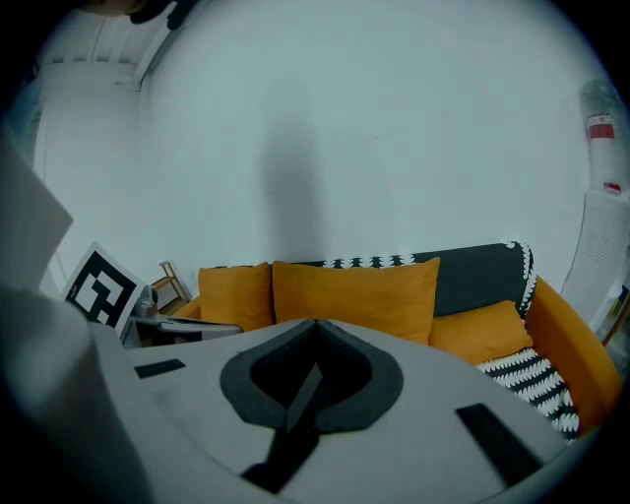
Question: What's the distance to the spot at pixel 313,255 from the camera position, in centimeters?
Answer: 58.1

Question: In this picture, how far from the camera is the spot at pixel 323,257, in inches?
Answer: 22.4

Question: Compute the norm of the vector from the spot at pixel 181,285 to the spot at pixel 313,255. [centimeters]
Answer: 145.0

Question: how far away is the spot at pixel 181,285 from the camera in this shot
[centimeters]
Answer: 113.7

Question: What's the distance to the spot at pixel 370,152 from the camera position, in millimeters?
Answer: 387

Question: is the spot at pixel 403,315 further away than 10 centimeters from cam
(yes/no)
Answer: Yes

